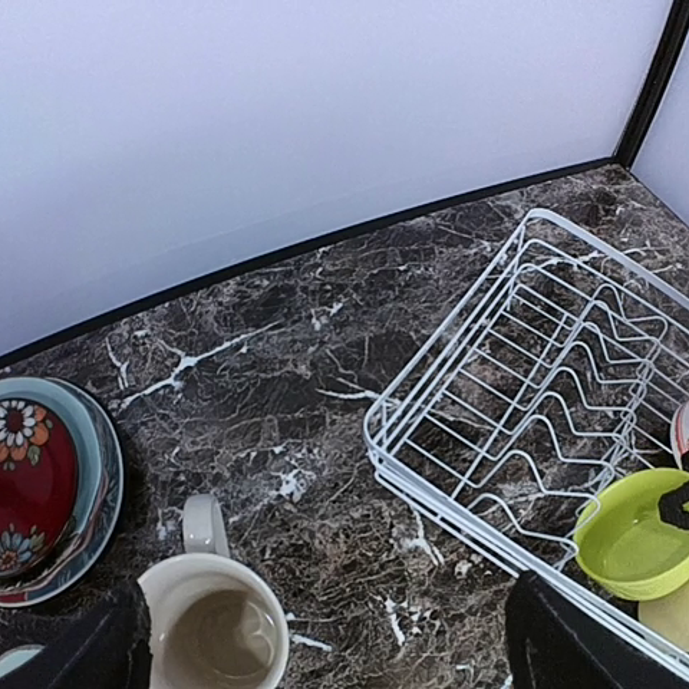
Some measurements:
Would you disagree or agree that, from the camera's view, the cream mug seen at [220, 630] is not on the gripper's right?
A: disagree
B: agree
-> B
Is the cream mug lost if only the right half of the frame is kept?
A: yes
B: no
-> A
